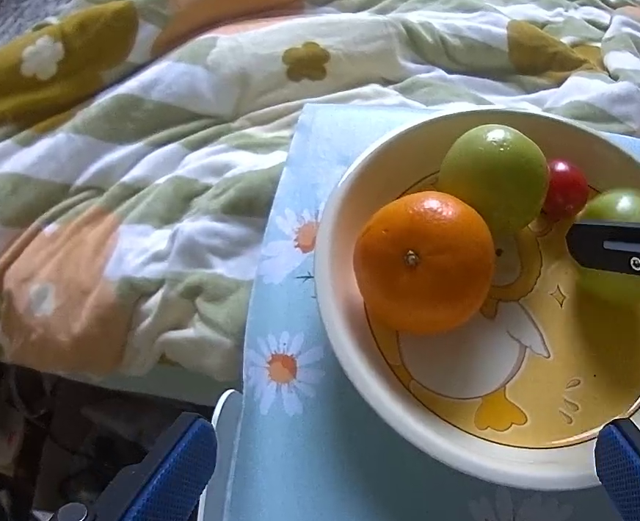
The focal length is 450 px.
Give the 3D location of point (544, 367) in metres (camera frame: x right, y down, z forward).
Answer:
(0.099, 0.047, 0.180)

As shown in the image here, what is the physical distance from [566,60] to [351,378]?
0.627 meters

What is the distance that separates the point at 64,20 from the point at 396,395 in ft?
2.543

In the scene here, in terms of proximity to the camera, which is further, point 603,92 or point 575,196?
point 603,92

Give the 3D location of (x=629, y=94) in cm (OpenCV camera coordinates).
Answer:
(37.4, -21.9, 44.3)

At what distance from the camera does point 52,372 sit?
1.667ft

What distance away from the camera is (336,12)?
0.700 metres

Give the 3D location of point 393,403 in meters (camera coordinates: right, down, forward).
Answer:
(0.025, 0.051, 0.155)

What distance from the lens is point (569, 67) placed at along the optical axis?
0.554 m

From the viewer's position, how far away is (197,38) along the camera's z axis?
0.637m

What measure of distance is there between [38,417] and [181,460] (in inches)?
35.56

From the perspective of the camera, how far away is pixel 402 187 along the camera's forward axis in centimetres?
23.3

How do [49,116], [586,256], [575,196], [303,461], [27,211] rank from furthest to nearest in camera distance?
[49,116] → [27,211] → [575,196] → [303,461] → [586,256]

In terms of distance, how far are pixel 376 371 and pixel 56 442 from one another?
2.390 feet

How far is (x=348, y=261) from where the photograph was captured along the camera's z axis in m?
0.202

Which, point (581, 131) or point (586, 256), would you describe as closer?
point (586, 256)

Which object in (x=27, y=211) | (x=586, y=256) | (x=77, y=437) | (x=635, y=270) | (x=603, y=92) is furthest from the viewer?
(x=77, y=437)

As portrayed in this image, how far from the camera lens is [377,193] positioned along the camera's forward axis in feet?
0.726

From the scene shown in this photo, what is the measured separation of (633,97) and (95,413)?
919 mm

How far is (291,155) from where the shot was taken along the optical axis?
0.275 metres

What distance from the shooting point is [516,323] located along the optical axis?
0.635 feet

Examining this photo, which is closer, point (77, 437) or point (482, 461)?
point (482, 461)

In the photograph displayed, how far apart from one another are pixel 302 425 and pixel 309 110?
20.6 cm
